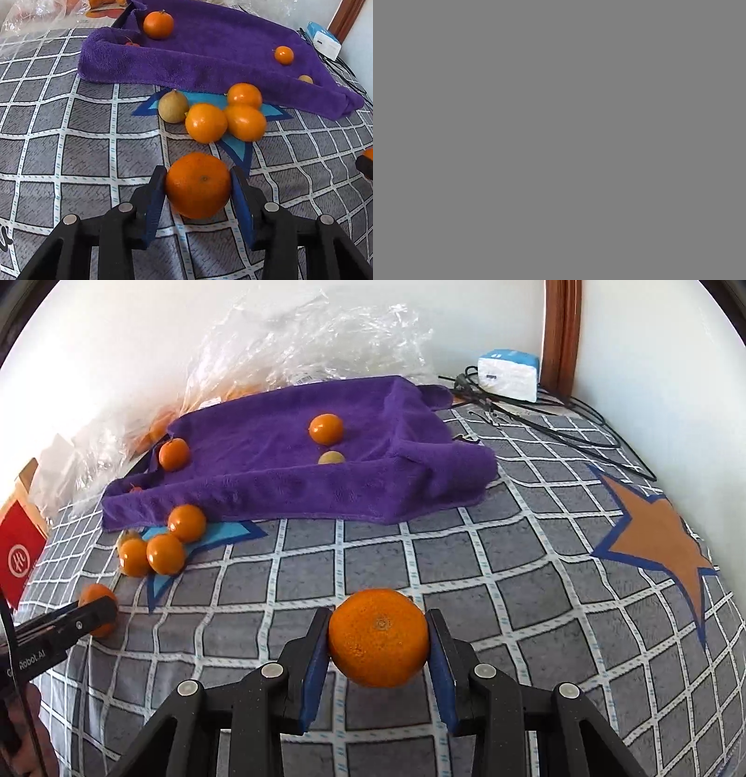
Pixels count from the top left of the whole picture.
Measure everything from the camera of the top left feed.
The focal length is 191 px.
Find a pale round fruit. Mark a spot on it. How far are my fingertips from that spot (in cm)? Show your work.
Where the fingertips would meet: at (197, 171), depth ≈ 13.1 cm
Pale round fruit: at (173, 106), depth ≈ 15.1 cm
Ahead = object depth − fingertip depth = 15.1 − 13.1 = 2.0 cm
Right of the fingertips ≈ -1.9 cm
Down from the fingertips ≈ -4.7 cm
Total distance = √(ahead² + right² + down²) = √(2.0² + (-1.9)² + (-4.7)²) = 5.4 cm
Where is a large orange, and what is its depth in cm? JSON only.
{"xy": [198, 186], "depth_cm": 9.7}
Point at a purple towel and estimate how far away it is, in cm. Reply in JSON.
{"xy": [216, 53], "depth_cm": 24.9}
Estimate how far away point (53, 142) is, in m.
0.116
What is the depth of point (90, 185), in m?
0.109
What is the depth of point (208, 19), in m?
0.314
